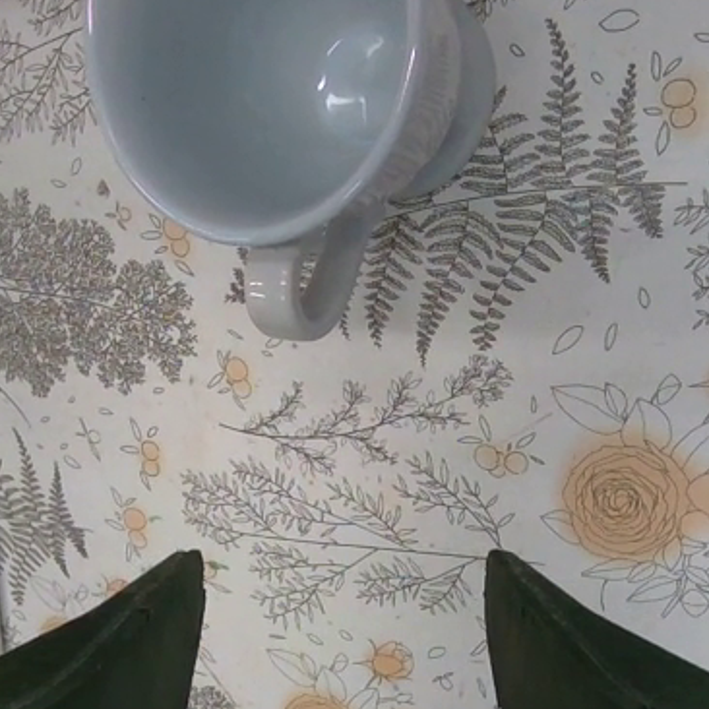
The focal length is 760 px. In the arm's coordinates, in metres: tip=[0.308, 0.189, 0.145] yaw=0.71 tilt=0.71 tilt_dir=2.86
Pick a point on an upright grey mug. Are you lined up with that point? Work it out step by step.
Upright grey mug: at (281, 92)
Where the gripper would land if lowered straight down: (509, 422)
Error right in the image ≈ -0.068 m
Error up in the image ≈ 0.105 m
Image right, in the arm's axes = (cos(yaw), sin(yaw)) = (cos(0.71), sin(0.71)) = (0.758, 0.652)
Image up, in the arm's axes = (-sin(yaw), cos(yaw)) = (-0.652, 0.758)
Move = error right × image right + error up × image up = -0.068 × (0.758, 0.652) + 0.105 × (-0.652, 0.758) = (-0.120, 0.035) m
New position = tip + move = (0.308, 0.189) + (-0.120, 0.035) = (0.188, 0.224) m
Distance to move = √((-0.120)² + 0.035²) = 0.125 m
Lined up (within 0.02 m)? 0.125 ≥ 0.02, so no
